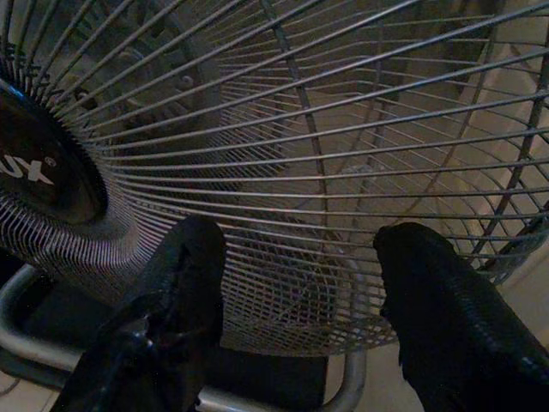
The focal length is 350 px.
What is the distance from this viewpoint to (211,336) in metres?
0.075

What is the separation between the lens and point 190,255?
0.245 ft

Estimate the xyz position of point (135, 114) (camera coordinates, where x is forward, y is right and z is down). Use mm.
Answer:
(123, -50, -31)

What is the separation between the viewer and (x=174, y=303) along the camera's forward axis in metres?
0.062

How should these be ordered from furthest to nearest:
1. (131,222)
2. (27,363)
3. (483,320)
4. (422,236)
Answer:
(27,363) > (131,222) > (422,236) > (483,320)

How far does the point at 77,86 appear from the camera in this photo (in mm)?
117

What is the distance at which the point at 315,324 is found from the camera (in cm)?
22.4

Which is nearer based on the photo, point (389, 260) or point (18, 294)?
point (389, 260)

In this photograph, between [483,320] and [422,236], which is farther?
[422,236]

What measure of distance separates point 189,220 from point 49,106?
0.077 metres

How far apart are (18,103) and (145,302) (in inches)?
4.09

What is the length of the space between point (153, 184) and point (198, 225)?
71 mm

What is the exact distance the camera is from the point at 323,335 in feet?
0.744

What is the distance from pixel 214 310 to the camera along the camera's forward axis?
0.077 metres

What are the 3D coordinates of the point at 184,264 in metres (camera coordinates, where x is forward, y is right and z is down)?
(0.071, -0.018, 0.013)

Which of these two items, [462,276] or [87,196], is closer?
[462,276]

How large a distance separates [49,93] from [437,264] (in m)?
0.132

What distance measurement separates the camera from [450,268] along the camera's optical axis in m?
0.070

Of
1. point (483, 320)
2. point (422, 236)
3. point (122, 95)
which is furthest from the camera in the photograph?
point (122, 95)

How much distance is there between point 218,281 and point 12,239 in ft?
0.700

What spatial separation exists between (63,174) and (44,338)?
34.4 centimetres

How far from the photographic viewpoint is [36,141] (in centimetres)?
12.9

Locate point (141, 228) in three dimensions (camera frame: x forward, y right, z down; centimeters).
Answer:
(17.4, -6.7, 1.3)
